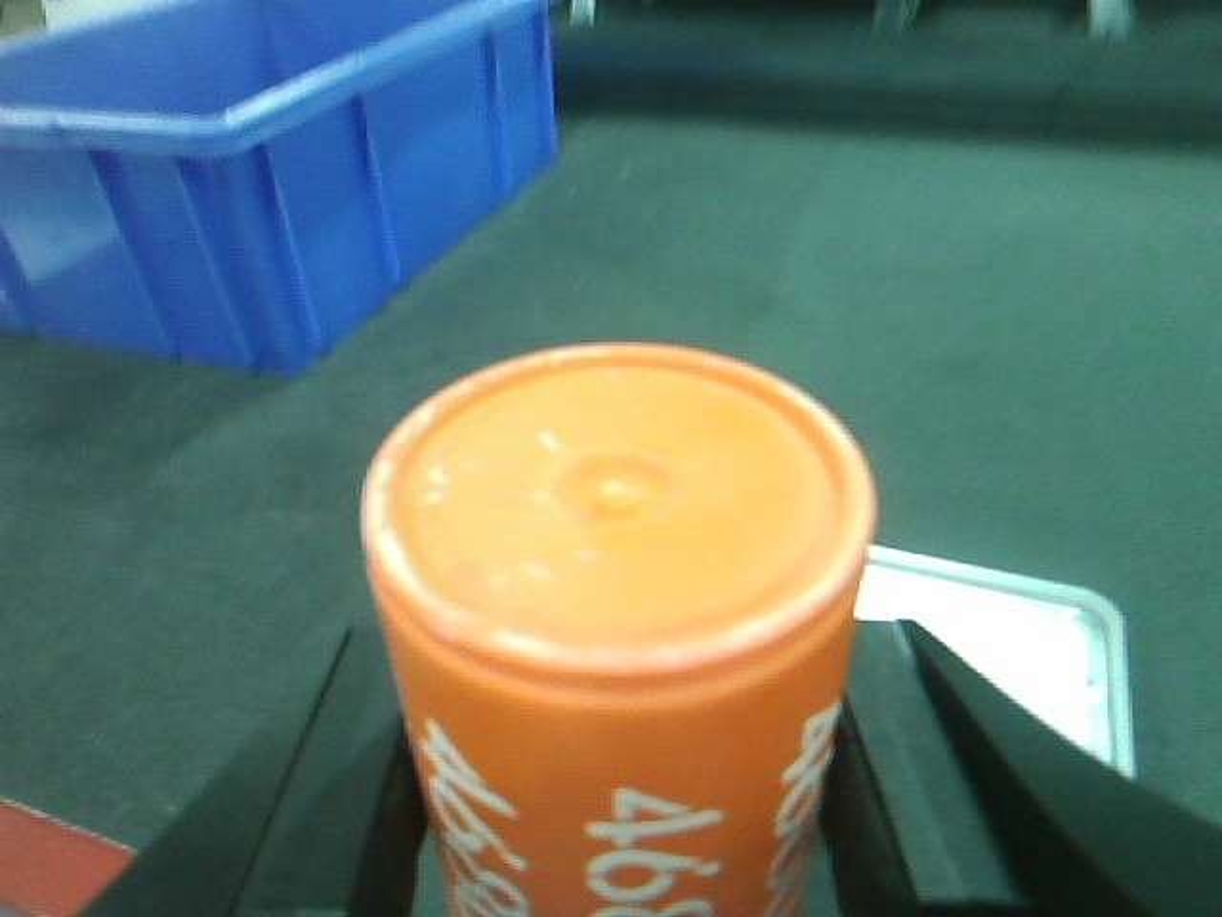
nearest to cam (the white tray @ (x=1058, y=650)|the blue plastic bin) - the white tray
